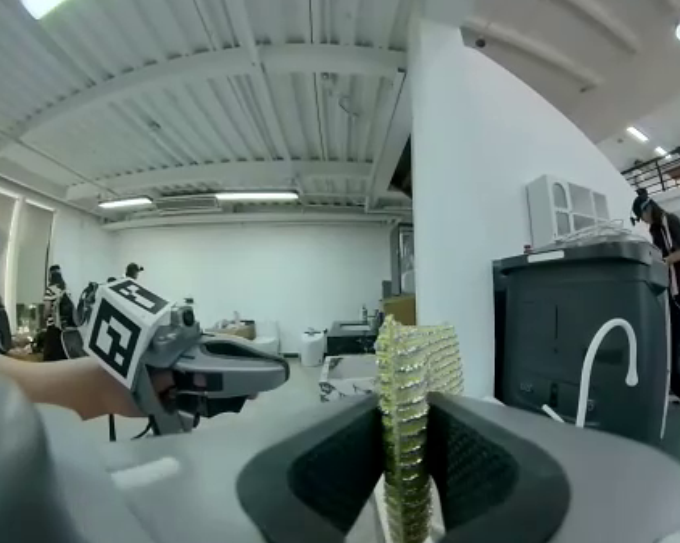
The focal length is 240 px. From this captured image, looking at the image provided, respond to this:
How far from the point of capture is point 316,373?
133.53 inches

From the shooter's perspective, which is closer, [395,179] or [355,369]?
[355,369]

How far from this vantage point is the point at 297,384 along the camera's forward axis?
3042 mm

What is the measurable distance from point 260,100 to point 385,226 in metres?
2.771

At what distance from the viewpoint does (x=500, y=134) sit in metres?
1.709

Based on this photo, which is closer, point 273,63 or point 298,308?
point 273,63

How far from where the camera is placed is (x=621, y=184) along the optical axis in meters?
1.629

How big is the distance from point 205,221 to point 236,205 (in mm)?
568

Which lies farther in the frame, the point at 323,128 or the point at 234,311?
the point at 234,311

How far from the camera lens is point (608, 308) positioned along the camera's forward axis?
0.383 m

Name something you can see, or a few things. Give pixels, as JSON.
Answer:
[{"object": "scrubber", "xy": [411, 418]}]

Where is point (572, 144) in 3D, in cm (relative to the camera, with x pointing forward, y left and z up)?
(169.3, -246.0, 147.0)

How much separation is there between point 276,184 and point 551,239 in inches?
126.32

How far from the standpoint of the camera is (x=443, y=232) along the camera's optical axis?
0.795 m

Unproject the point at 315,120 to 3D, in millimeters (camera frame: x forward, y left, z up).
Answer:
(2178, 299, 1443)

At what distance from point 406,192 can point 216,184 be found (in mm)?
2667

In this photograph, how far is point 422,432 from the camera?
91 millimetres

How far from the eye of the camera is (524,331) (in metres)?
0.658
